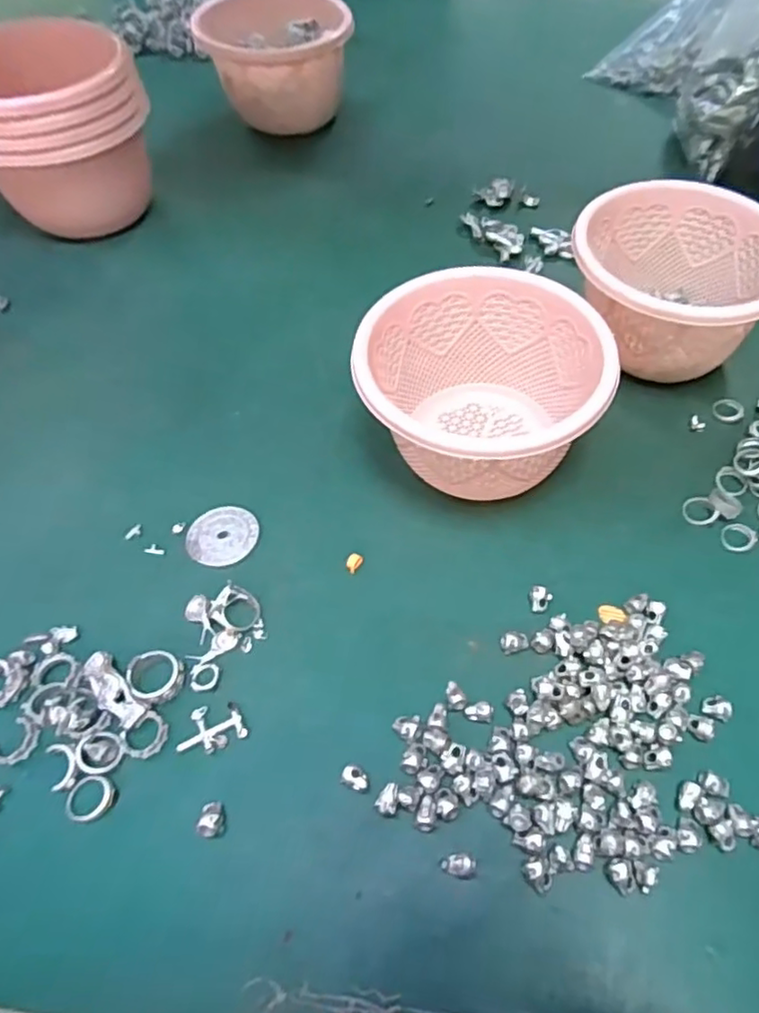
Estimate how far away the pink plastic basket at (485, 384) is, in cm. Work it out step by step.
Edges: (351, 374), (621, 374)
Physical size ≈ 17.2 cm
Size in the image = 621 − 351 = 270 px
Focal length ≈ 640 px
Depth = focal length × physical size / size in the image = 640 × 17.2 / 270 = 40.8 cm
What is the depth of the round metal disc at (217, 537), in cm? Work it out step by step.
Edges: (185, 537), (259, 537)
Physical size ≈ 4.7 cm
Size in the image = 259 − 185 = 74 px
Depth = focal length × physical size / size in the image = 640 × 4.7 / 74 = 40.6 cm
